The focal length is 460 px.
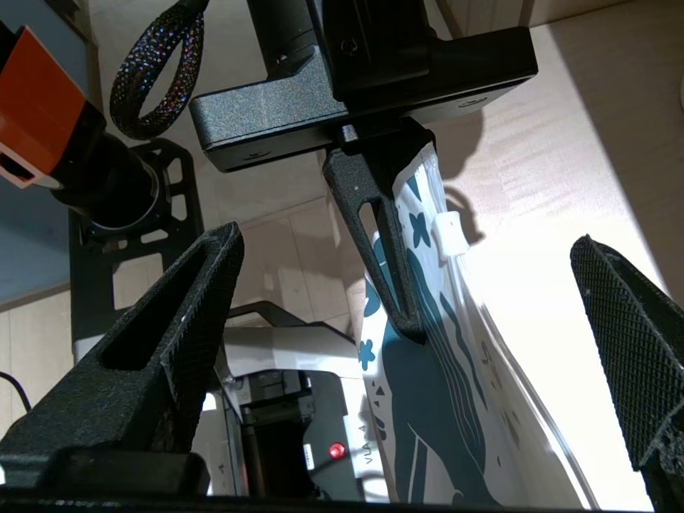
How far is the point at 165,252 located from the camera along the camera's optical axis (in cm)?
53.5

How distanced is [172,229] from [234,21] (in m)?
1.287

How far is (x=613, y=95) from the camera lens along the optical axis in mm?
335

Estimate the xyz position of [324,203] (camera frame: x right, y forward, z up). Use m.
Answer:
(-0.044, 1.253, 0.144)

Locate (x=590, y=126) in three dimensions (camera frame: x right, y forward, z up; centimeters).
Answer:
(18.6, 33.1, 9.7)

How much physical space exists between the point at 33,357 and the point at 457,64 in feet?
4.859

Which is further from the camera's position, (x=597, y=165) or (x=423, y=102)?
(x=597, y=165)

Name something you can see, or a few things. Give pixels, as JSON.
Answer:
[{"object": "bag", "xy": [439, 370]}]

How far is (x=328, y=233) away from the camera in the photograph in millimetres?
1216

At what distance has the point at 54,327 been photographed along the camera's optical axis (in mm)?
1318

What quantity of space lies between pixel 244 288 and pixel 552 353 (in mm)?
1014

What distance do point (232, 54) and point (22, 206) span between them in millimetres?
813

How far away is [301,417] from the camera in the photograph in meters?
0.851

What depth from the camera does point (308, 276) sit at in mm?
1185

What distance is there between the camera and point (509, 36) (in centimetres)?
17.6

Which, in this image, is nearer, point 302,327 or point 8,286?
point 302,327

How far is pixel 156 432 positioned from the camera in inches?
2.97

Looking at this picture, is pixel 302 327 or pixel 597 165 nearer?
pixel 597 165
